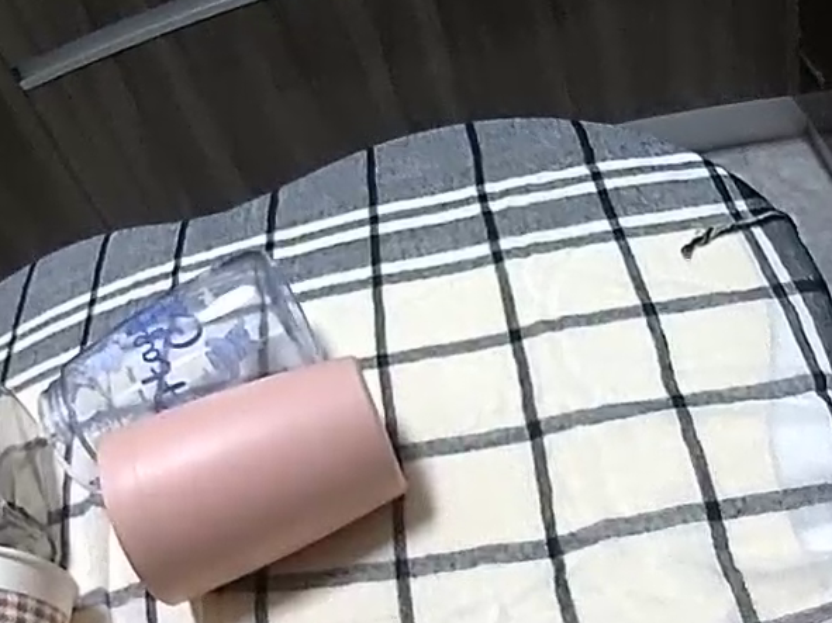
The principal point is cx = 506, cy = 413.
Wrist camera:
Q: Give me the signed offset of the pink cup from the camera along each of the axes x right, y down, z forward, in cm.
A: [-11.1, 1.9, 30.1]
